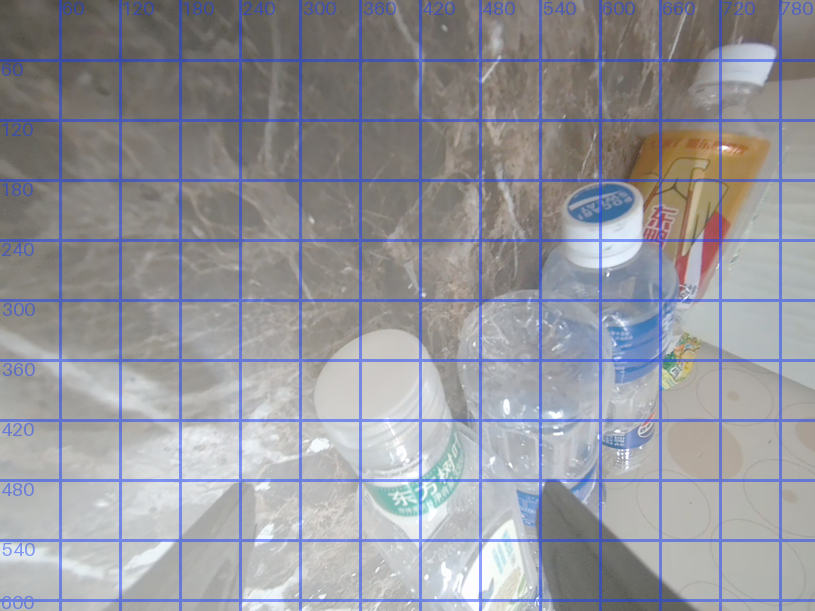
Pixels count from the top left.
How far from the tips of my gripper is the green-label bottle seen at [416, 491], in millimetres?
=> 20mm
